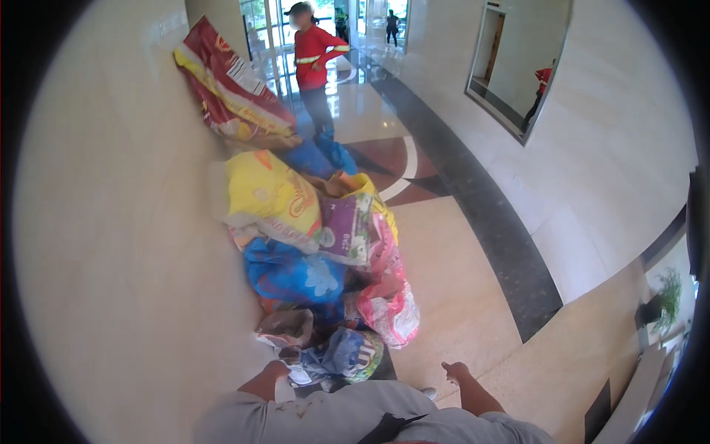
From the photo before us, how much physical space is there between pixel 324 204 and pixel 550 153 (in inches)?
74.94

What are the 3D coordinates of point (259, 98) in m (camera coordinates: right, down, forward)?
(-0.393, -0.491, 0.725)

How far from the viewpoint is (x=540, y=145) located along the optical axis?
1.371m

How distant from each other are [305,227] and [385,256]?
46.3 cm

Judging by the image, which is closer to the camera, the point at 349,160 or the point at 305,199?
the point at 305,199

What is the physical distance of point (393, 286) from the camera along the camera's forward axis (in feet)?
3.521

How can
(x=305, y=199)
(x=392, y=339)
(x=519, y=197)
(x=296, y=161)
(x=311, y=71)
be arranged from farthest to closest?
(x=519, y=197) > (x=311, y=71) > (x=392, y=339) > (x=296, y=161) > (x=305, y=199)

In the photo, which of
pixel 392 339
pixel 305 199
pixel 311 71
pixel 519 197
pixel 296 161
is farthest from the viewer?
pixel 519 197

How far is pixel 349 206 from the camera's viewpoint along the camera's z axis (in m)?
1.030

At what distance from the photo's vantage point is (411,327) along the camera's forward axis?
3.684 ft

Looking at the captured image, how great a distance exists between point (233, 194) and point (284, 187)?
0.618 feet

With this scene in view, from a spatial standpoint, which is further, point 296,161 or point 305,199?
point 296,161

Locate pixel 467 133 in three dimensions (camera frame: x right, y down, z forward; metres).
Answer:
(1.159, -0.975, 2.095)

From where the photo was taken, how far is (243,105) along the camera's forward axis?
0.672m

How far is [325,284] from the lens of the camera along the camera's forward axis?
100.3 centimetres

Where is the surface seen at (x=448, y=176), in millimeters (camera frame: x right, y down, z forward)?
(826, -443, 1981)

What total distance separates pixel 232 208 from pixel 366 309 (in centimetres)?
75.4

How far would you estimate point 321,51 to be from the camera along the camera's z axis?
54.27 inches

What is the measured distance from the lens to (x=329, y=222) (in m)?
1.030

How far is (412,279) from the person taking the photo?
148.2 cm

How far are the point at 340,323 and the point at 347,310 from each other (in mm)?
78

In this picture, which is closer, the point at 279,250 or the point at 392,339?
the point at 279,250

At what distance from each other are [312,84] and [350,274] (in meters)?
1.524
